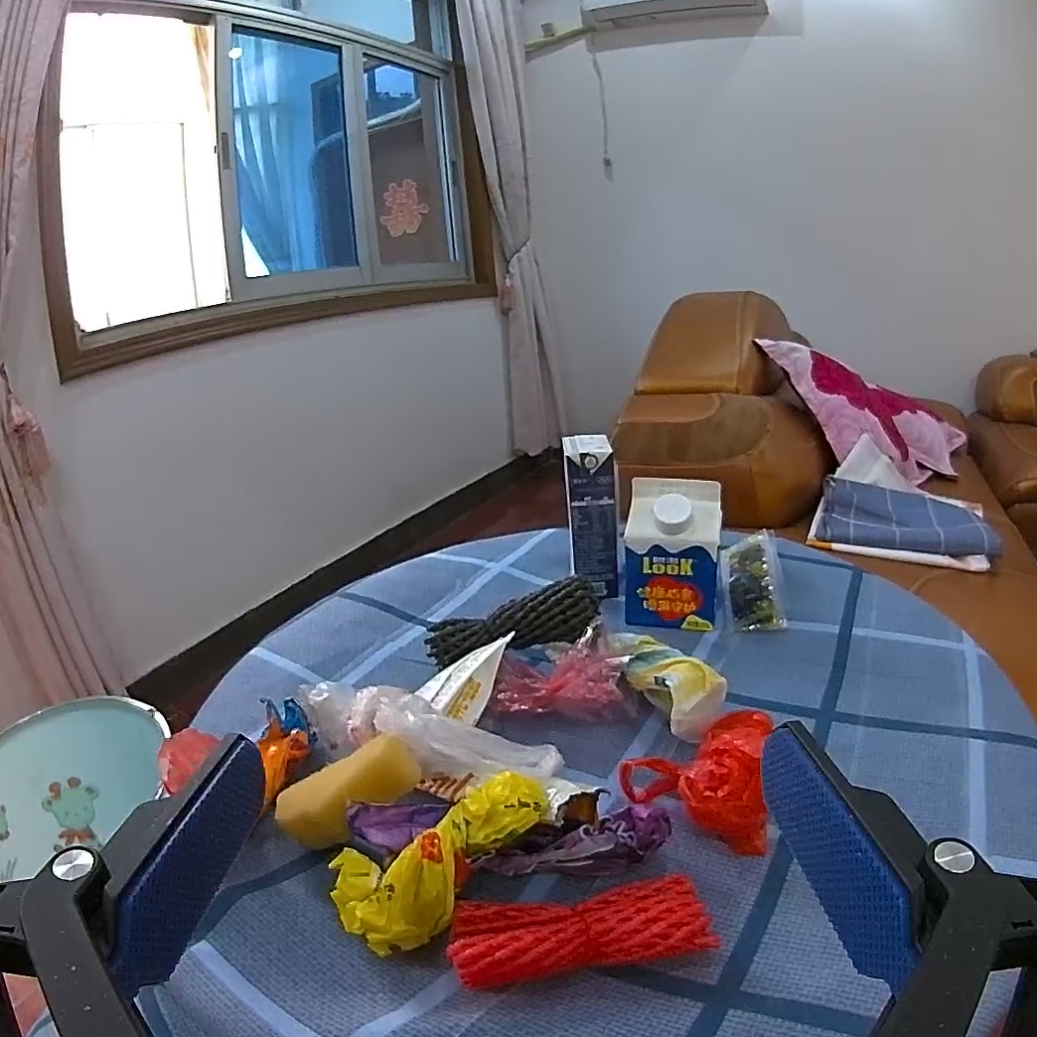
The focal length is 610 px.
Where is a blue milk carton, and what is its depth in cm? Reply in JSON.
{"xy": [676, 517], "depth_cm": 44.2}
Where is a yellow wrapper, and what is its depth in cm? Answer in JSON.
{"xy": [401, 907], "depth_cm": 22.4}
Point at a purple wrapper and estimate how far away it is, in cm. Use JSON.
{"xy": [622, 839], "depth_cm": 25.3}
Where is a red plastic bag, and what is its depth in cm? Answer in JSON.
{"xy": [721, 781], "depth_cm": 26.7}
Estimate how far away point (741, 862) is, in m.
0.266
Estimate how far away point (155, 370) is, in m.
1.278
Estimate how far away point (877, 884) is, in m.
0.064
